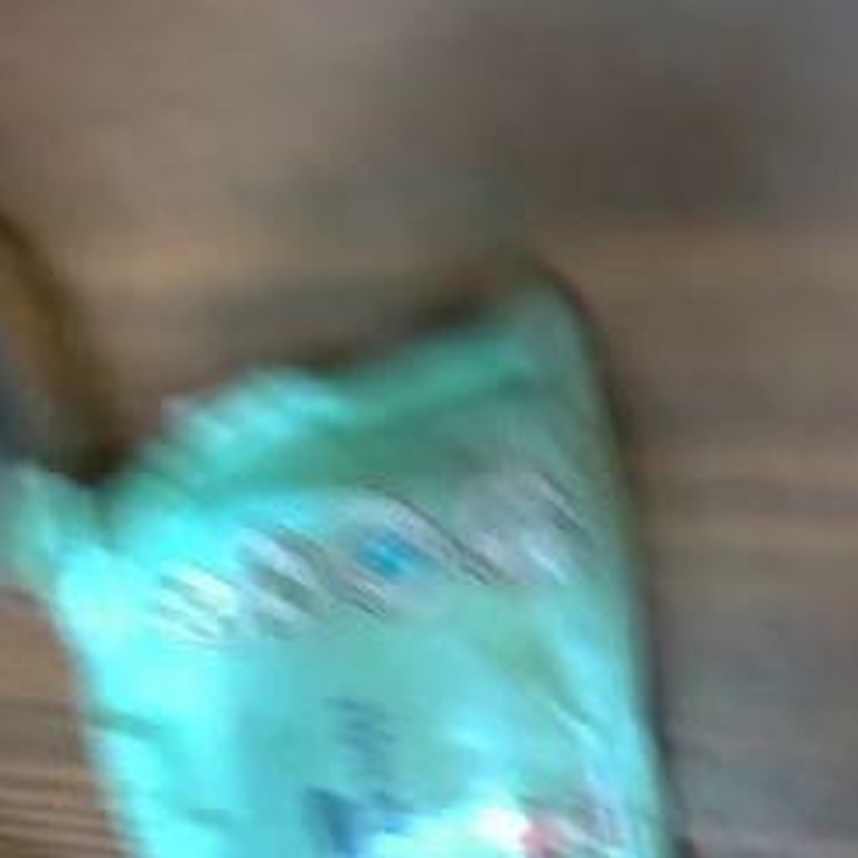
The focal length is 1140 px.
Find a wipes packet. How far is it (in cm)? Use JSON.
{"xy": [337, 583], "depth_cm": 13.7}
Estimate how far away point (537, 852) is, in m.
0.14
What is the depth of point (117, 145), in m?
0.15
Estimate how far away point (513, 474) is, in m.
0.13
